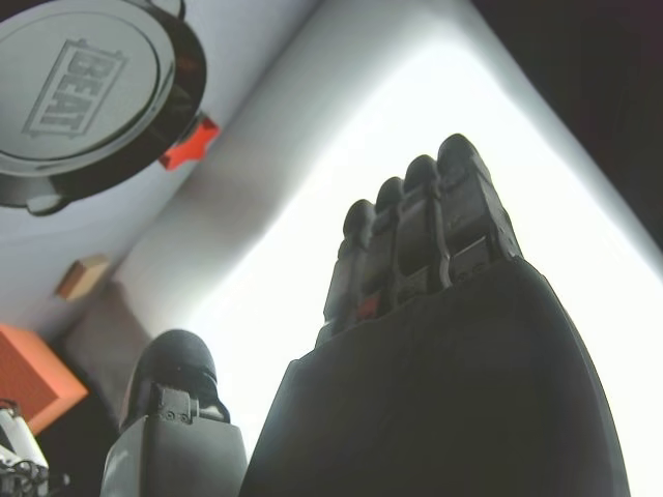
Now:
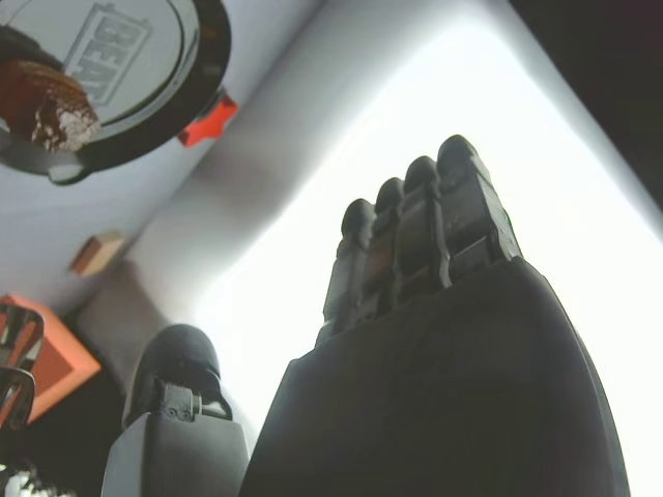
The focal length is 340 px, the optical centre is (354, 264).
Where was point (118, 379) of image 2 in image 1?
[107, 402]
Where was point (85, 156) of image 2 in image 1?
[63, 186]
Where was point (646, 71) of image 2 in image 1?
[620, 83]
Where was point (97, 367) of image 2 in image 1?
[84, 392]
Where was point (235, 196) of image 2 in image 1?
[220, 215]
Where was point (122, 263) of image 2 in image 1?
[108, 285]
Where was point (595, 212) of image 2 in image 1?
[575, 222]
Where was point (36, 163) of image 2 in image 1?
[13, 196]
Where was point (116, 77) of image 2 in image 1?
[92, 107]
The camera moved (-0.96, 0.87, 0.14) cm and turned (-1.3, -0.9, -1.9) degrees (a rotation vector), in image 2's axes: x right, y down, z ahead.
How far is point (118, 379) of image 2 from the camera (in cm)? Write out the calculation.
In image 1: (107, 402)
Lens distortion: small
Without the rotation = (107, 402) rotated by (1.3, 0.9, 1.9) degrees = (113, 384)
Parallax in x = 113 - 118 = -5 px, too small to triangulate
Depth ≈ 51.6 cm
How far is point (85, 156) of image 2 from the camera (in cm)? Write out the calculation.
In image 1: (63, 186)
Lens distortion: small
Without the rotation = (63, 186) rotated by (1.3, 0.9, 1.9) degrees = (73, 169)
Parallax in y = 169 - 156 = 13 px
Pixels from centre = 169 - 264 = -95 px
Depth = (focal length · move down - pixels from centre · move ahead) / parallax = (340 · 0.87 - (-95) · 0.14) / 13 = (295.8 - (-13.3)) / 13 = 309.1 / 13 = 23.8 cm
